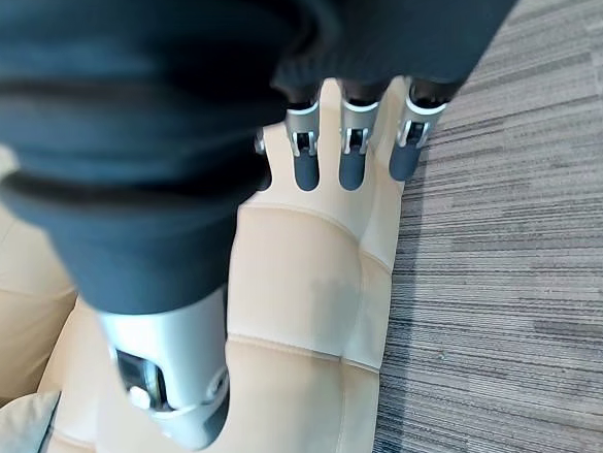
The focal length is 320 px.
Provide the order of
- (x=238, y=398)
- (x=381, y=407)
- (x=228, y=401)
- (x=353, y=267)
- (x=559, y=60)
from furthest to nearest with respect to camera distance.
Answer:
(x=559, y=60) → (x=381, y=407) → (x=353, y=267) → (x=238, y=398) → (x=228, y=401)

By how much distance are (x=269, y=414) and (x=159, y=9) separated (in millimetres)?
403

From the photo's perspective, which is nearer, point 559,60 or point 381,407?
point 381,407

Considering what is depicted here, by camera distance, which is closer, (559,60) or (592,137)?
(592,137)

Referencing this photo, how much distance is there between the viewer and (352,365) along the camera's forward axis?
0.490m

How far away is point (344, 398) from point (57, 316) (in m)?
0.636

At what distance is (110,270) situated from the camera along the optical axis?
2.37 inches

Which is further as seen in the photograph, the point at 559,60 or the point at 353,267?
the point at 559,60

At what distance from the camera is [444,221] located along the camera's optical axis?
0.740m

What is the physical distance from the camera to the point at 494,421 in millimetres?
545

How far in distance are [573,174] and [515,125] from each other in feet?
0.542

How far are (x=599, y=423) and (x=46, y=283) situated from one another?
104.1 centimetres

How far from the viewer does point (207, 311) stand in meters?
0.079

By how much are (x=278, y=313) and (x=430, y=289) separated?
0.414 m

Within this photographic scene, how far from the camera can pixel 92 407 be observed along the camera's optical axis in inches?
19.41

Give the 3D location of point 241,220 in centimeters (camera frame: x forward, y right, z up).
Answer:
(48.1, -8.8, 0.9)

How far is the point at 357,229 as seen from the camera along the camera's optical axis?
0.550m

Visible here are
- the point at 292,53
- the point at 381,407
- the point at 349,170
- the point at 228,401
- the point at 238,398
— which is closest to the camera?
the point at 292,53

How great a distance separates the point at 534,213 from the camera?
65.6 cm

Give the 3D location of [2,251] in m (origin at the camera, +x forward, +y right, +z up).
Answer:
(0.670, -0.634, -0.052)

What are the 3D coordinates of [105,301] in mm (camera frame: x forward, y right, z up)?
(68, -42, -16)

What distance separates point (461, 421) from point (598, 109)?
0.656 m

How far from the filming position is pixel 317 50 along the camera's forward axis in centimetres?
6.9
